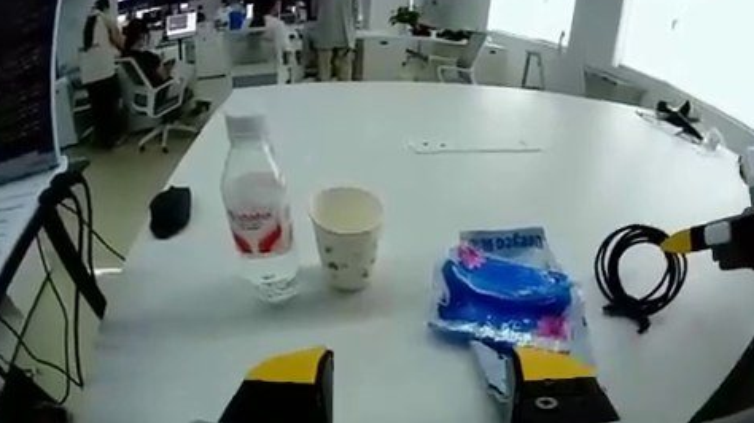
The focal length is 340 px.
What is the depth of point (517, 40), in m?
3.75
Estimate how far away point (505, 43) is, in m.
3.96
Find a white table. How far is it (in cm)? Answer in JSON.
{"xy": [427, 167], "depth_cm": 56.1}
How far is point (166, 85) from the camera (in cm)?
191.2
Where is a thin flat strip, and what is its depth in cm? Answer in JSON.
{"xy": [474, 145], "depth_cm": 66.9}
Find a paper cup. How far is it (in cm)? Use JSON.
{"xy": [347, 236], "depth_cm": 26.5}
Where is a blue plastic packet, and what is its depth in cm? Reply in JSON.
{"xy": [503, 290], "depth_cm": 30.6}
